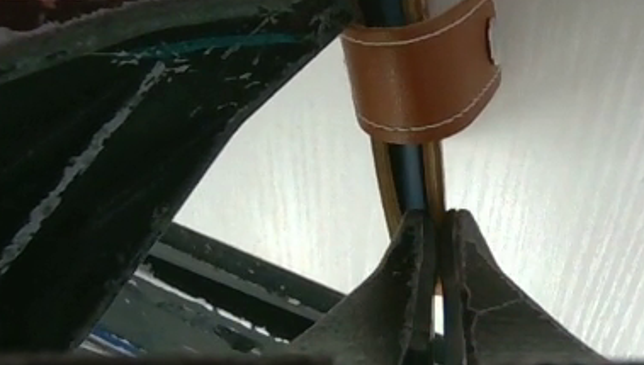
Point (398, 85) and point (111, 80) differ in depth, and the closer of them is point (111, 80).
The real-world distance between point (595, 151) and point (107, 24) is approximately 142 mm.
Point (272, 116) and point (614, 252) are 122 mm apart.
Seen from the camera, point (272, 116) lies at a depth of 258 mm.
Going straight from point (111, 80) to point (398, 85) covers 49 mm.
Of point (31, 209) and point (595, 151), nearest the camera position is point (31, 209).
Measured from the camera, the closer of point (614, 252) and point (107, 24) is point (107, 24).
